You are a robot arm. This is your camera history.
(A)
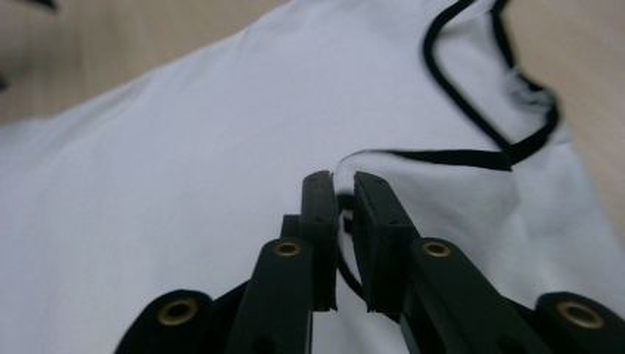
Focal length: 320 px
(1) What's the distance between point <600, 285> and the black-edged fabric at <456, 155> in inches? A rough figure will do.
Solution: 3
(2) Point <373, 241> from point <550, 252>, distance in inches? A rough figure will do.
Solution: 5
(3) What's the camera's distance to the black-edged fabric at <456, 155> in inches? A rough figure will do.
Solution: 7
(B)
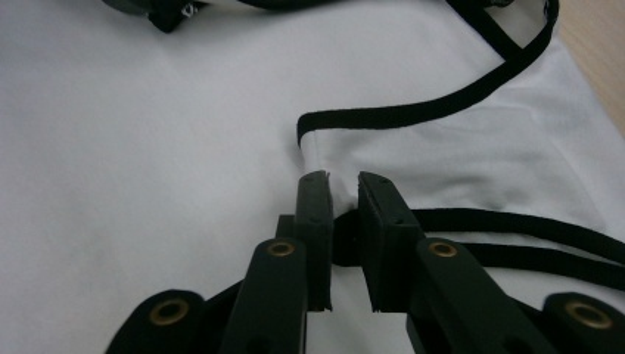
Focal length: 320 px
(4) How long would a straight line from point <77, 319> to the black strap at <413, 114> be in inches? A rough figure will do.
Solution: 5
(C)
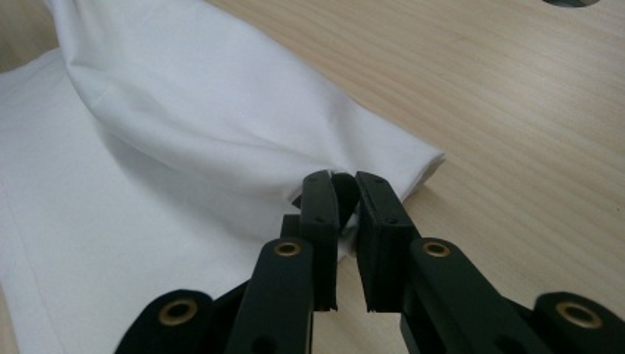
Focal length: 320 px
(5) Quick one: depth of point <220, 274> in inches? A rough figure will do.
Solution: 7
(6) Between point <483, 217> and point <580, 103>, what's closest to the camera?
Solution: point <483, 217>
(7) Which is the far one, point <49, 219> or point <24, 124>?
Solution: point <24, 124>
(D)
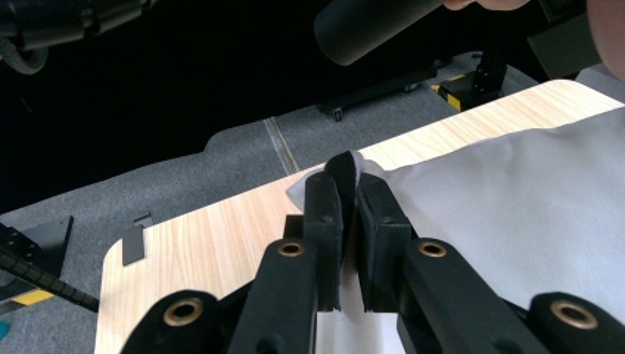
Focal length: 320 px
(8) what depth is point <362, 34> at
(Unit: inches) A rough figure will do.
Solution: 5
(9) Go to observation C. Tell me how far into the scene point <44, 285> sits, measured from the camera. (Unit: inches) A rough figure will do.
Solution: 7
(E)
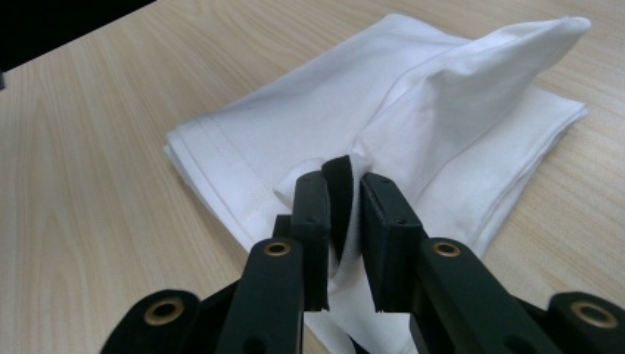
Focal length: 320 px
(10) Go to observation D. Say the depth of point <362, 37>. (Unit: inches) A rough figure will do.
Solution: 5
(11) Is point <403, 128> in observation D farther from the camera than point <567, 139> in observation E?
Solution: yes
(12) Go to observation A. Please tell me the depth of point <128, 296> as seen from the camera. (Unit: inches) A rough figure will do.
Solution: 6
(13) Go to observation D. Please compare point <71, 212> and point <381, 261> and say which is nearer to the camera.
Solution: point <381, 261>
